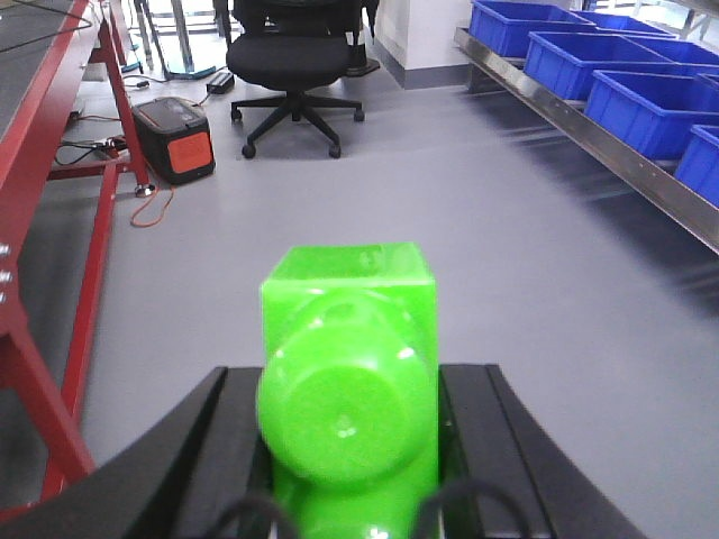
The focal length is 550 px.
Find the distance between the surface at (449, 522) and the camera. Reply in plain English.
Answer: 0.09 m.
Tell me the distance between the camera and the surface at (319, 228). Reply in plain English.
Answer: Approximately 2.02 m.
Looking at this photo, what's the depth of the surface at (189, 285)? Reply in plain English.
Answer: I'd say 1.77 m.
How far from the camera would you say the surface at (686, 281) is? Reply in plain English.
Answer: Estimated at 1.82 m.
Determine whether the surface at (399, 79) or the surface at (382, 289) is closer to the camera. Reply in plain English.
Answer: That's the surface at (382, 289).
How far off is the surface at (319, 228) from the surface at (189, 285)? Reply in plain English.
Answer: Looks like 0.51 m.
